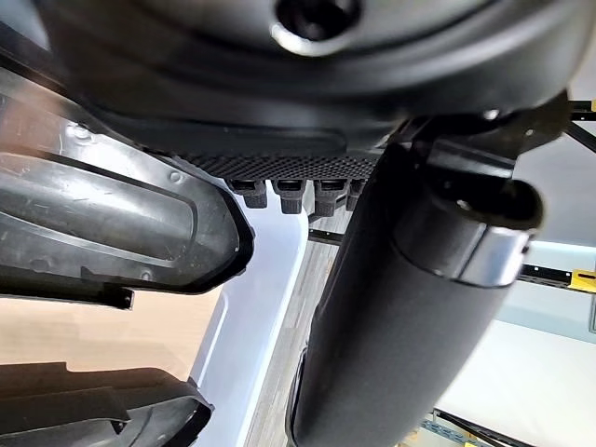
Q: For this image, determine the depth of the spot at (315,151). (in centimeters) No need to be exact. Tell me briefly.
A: It's roughly 7 cm from the lens.
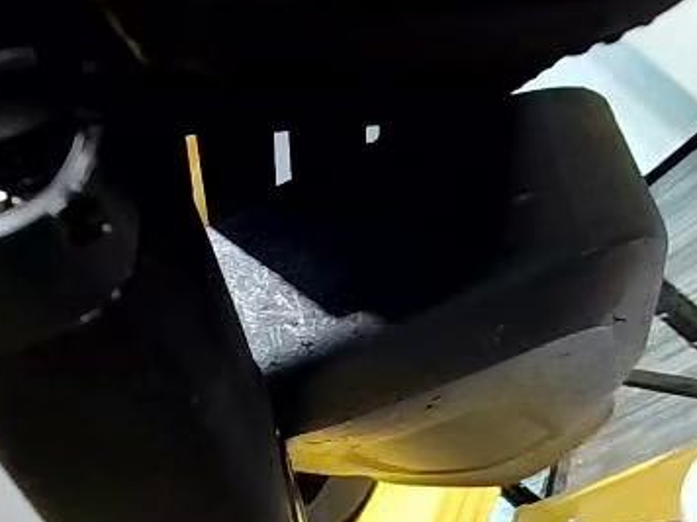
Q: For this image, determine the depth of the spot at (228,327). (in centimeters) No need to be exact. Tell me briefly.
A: It's roughly 7 cm from the lens.
